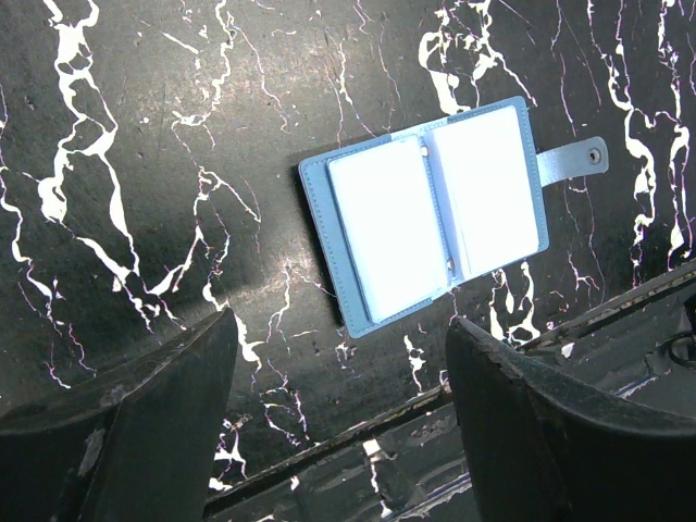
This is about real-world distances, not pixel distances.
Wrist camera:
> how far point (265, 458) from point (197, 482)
approx 0.180 metres
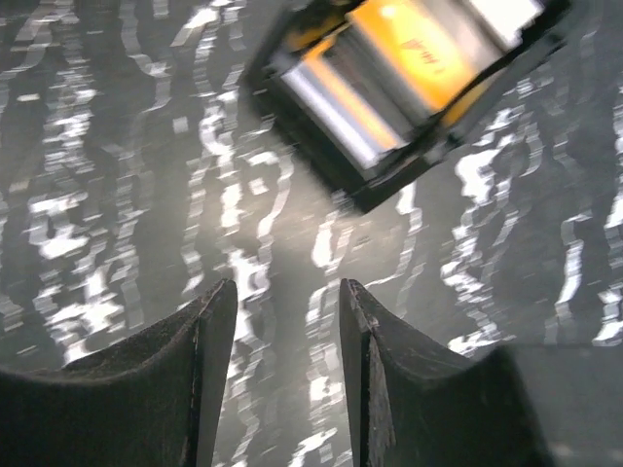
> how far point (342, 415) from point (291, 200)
approx 0.161 metres
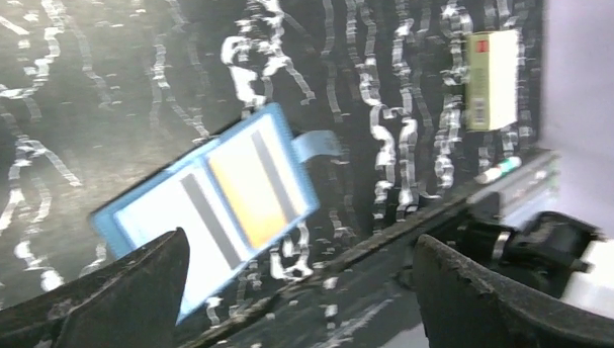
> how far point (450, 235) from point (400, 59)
approx 0.228 metres
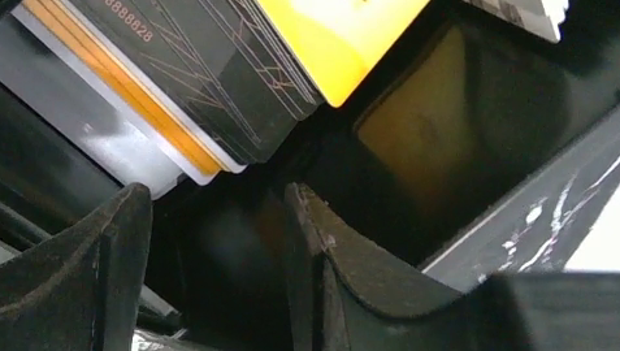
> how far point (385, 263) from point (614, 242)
approx 0.304 metres
